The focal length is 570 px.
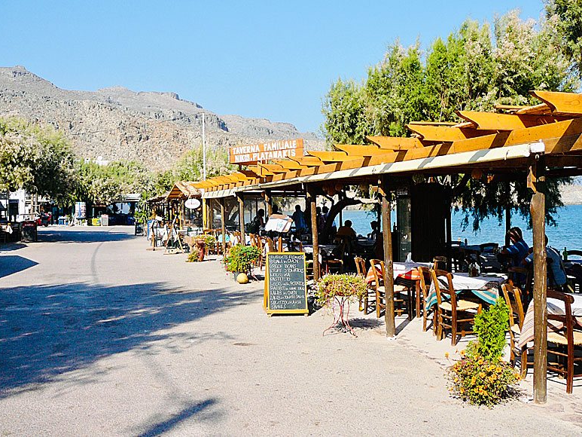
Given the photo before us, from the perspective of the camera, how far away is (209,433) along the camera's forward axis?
454 cm

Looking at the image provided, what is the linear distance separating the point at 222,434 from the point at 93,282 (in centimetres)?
1053

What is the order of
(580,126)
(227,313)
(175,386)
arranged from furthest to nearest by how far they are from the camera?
1. (227,313)
2. (175,386)
3. (580,126)

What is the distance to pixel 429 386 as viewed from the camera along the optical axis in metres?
5.62

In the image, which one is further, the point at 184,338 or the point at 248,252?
the point at 248,252

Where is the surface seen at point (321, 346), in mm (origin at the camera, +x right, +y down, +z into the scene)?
(395, 1634, 7356)

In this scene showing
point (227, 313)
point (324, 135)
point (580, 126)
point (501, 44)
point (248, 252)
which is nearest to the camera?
point (580, 126)

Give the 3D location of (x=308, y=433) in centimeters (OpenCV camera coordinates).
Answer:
(14, 169, 453)

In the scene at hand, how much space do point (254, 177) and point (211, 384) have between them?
10.1 meters

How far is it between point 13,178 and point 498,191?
22695 millimetres

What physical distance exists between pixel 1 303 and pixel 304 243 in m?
7.86

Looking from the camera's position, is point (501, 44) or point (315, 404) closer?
point (315, 404)

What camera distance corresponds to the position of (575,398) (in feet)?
17.1

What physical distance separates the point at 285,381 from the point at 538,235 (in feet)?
9.27

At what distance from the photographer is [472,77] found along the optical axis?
642 inches

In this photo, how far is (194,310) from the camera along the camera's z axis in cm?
1001

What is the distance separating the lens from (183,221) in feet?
97.5

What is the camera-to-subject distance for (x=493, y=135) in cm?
554

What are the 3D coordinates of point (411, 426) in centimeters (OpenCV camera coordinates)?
(97, 167, 463)

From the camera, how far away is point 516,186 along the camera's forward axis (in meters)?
16.0

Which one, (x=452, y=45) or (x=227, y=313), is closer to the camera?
(x=227, y=313)

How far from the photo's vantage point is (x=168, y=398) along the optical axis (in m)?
5.39

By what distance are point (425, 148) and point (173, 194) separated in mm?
21709
